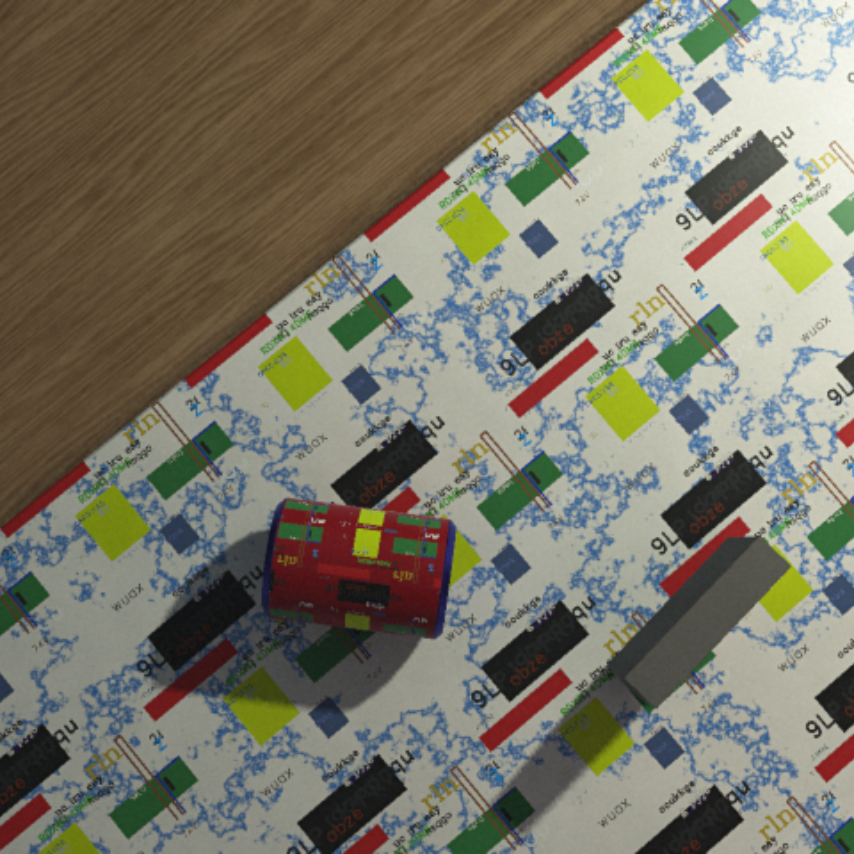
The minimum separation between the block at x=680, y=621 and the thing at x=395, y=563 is 10.7 cm.
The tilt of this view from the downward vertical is 5 degrees.
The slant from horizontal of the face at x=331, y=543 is 20 degrees.
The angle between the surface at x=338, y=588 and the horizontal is 20 degrees.
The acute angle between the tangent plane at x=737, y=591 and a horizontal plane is 0 degrees.
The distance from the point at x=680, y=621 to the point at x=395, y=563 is 16.9 cm.
